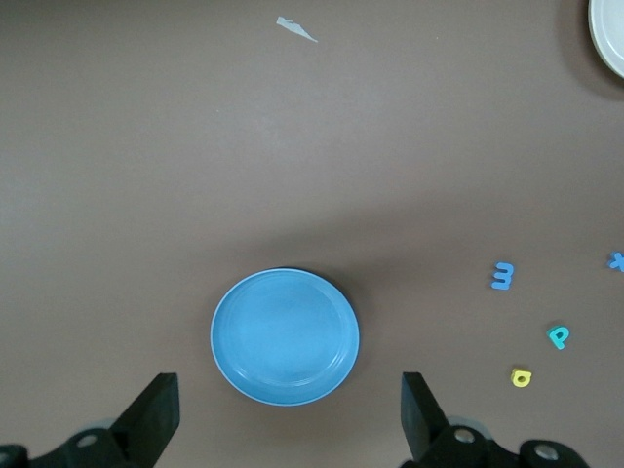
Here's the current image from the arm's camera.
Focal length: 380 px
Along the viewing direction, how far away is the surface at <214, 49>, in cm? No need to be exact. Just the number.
46
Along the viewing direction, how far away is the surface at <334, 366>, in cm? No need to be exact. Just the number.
52
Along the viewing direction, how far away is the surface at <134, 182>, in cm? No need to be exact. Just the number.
49
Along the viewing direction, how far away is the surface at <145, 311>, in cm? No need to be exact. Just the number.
52
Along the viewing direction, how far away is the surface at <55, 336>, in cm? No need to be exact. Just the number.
53
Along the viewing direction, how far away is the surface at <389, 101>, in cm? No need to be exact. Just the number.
47
